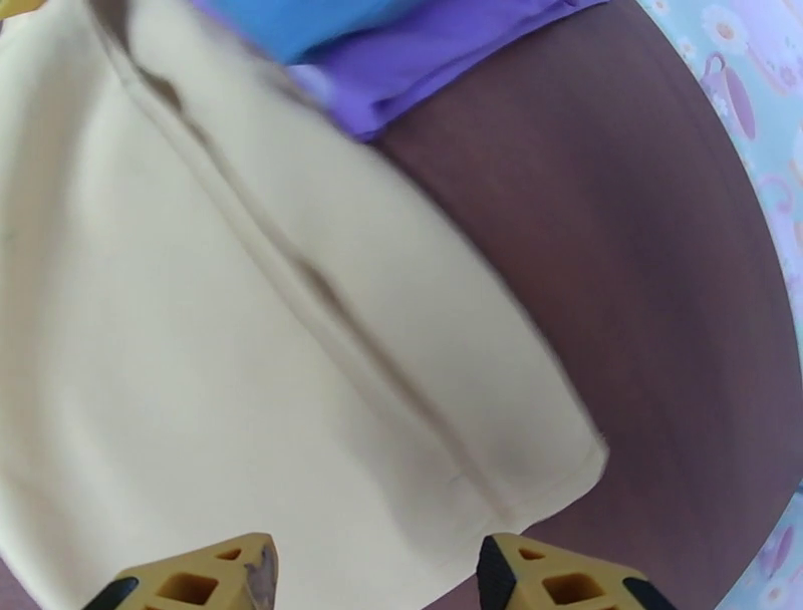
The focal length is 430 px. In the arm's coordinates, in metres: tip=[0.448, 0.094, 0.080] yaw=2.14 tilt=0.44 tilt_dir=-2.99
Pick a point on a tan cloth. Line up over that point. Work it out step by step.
Tan cloth: pixel (252, 337)
Spot straight below the gripper: (361, 448)
Offset right in the image ≈ -0.039 m
Offset up in the image ≈ 0.044 m
Image right, in the arm's axes = (cos(yaw), sin(yaw)) = (cos(2.14), sin(2.14)) = (-0.539, 0.842)
Image up, in the arm's axes = (-sin(yaw), cos(yaw)) = (-0.842, -0.539)
Move = offset right × image right + offset up × image up = -0.039 × (-0.539, 0.842) + 0.044 × (-0.842, -0.539) = (-0.016, -0.057) m
Target = tip + move = (0.448, 0.094) + (-0.016, -0.057) = (0.432, 0.037) m
Distance to move = √((-0.016)² + (-0.057)²) = 0.059 m
Lined up to begin with (within 0.02 m)? 0.059 ≥ 0.02, so no
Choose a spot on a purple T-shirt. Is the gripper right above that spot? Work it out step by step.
Purple T-shirt: pixel (371, 74)
Spot straight below the gripper: (361, 448)
Offset right in the image ≈ 0.002 m
Offset up in the image ≈ 0.134 m
Image right, in the arm's axes = (cos(yaw), sin(yaw)) = (cos(2.14), sin(2.14)) = (-0.539, 0.842)
Image up, in the arm's axes = (-sin(yaw), cos(yaw)) = (-0.842, -0.539)
Move = offset right × image right + offset up × image up = 0.002 × (-0.539, 0.842) + 0.134 × (-0.842, -0.539) = (-0.114, -0.071) m
Target = tip + move = (0.448, 0.094) + (-0.114, -0.071) = (0.334, 0.023) m
Distance to move = √((-0.114)² + (-0.071)²) = 0.134 m
Lined up (within 0.02 m)? 0.134 ≥ 0.02, so no
